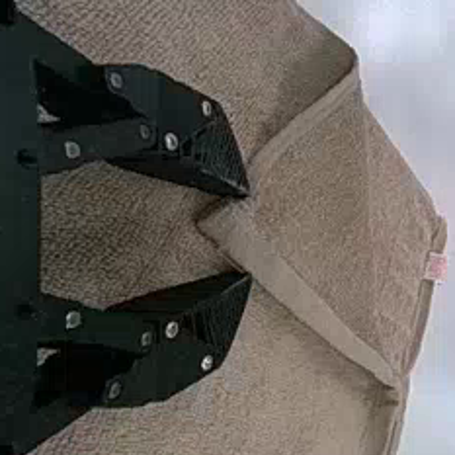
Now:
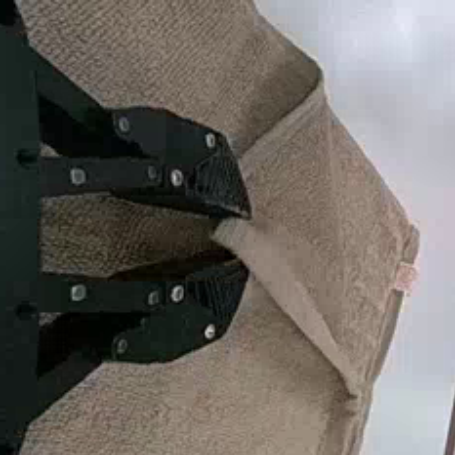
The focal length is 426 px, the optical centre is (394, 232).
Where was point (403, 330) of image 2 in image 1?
[435, 318]
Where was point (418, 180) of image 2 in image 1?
[442, 171]
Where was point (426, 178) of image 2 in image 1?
[449, 169]
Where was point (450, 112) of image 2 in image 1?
out of view
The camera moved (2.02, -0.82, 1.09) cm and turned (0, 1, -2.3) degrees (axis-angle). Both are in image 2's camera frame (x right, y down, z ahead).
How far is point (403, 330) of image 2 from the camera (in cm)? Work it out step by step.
Match in image 1: (435, 318)
Lens distortion: small
With the camera's turn undone = (435, 318) rotated by (0, -1, 2.3) degrees = (424, 319)
Disparity in x = 424 - 403 = 21 px
Pixels from centre = 424 - 394 = 30 px
Depth = (focal length * move right - pixels from centre * move ahead) / disparity = (426 * 2.02 - 30 * 1.09) / 21 = (860.52 - 32.7) / 21 = 827.82 / 21 = 39.4 cm
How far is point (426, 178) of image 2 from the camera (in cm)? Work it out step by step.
Match in image 1: (449, 169)
Lens distortion: small
With the camera's turn undone = (449, 169) rotated by (0, -1, 2.3) degrees = (444, 171)
Disparity in x = 444 - 426 = 18 px
Pixels from centre = 444 - 394 = 50 px
Depth = (focal length * move right - pixels from centre * move ahead) / disparity = (426 * 2.02 - 50 * 1.09) / 18 = (860.52 - 54.5) / 18 = 806.02 / 18 = 44.8 cm
